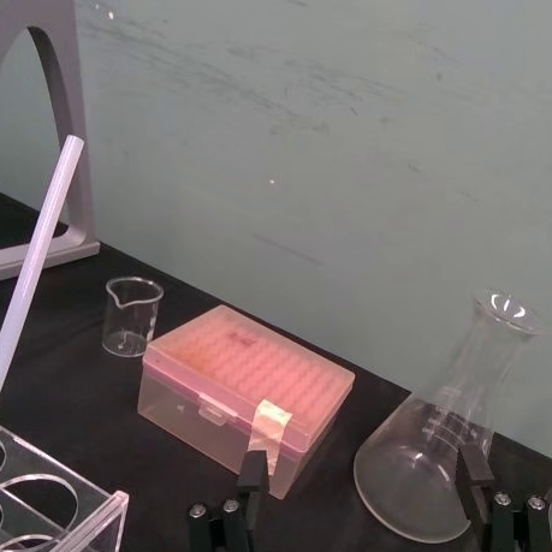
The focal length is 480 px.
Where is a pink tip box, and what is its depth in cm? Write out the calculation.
Location: (217, 366)
Edges: (201, 450), (272, 330)
Apparent span = sqrt((272 - 201)^2 + (450 - 330)^2) = 139 px
Real span: about 9.4 cm
Depth = focal length * real span / apparent span = 480 * 9.4 / 139 = 32.5 cm
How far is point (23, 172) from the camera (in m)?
0.828
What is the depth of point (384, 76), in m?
0.599
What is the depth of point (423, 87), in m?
0.587
